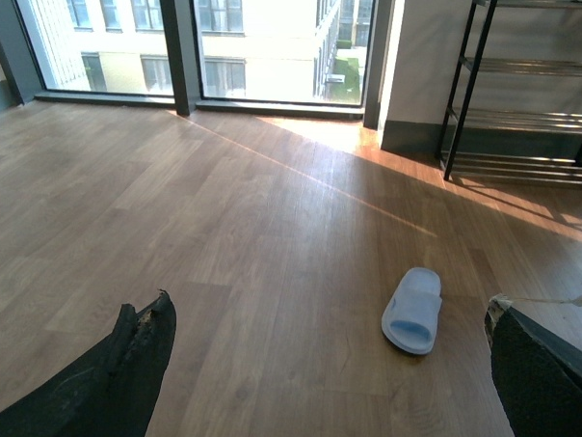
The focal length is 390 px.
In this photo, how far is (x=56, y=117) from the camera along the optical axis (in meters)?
1.806

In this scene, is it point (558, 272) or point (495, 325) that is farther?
point (558, 272)

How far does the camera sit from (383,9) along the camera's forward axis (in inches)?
56.29

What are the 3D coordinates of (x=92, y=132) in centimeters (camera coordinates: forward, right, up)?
(162.5, -83.4, 36.1)

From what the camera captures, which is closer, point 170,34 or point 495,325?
point 495,325

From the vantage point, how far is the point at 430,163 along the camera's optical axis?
1.342 meters

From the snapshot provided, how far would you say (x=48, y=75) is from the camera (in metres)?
1.900

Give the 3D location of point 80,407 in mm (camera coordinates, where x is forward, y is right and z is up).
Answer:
(62, -35, -31)

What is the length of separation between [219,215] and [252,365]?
0.490m

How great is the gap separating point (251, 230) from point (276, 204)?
147 millimetres

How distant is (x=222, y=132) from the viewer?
1622mm

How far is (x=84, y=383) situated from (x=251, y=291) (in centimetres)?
73.5

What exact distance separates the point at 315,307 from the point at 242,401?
0.763 ft

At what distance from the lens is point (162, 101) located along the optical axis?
5.963 feet

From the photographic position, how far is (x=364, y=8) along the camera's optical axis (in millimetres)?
1557

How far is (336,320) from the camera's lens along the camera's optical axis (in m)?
0.726

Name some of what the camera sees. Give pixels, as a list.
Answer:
- rack (525, 120)

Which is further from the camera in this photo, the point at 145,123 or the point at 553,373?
the point at 145,123
